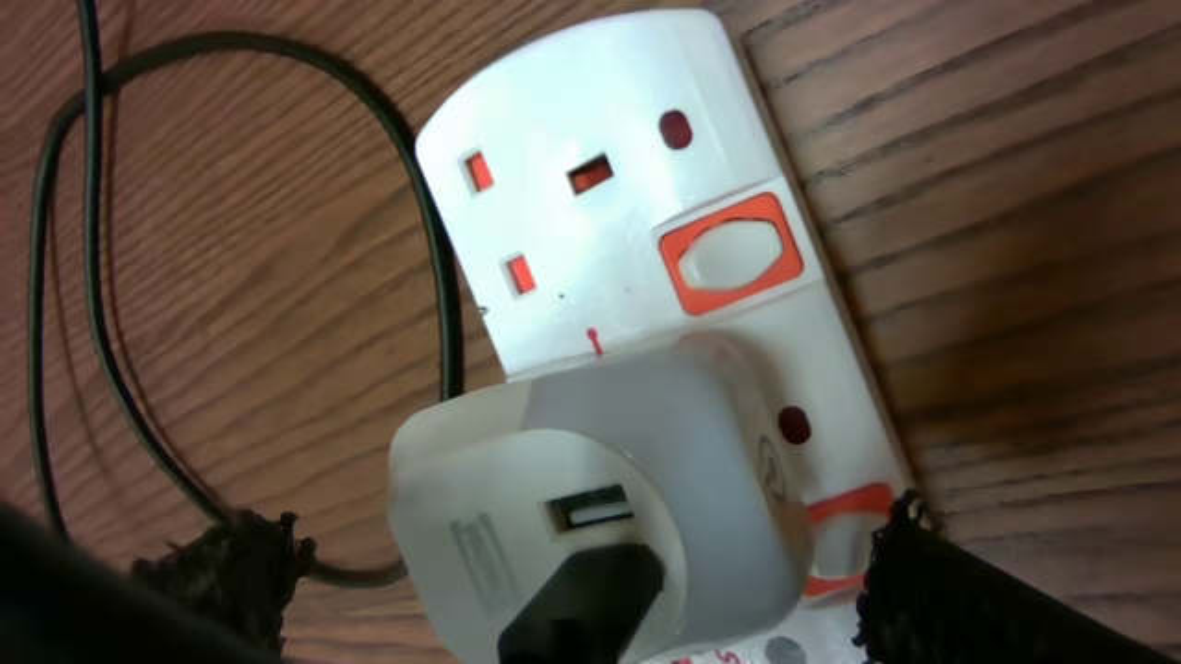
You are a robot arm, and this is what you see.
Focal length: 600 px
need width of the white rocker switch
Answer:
The white rocker switch: about 0.4 inches.
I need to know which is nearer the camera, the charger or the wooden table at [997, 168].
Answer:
Looks like the charger.
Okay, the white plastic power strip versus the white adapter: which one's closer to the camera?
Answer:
The white adapter is nearer the lens.
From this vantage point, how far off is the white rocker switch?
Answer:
Somewhere near 4.1 inches.
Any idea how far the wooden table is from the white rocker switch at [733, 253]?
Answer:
Looks like 1.9 inches.
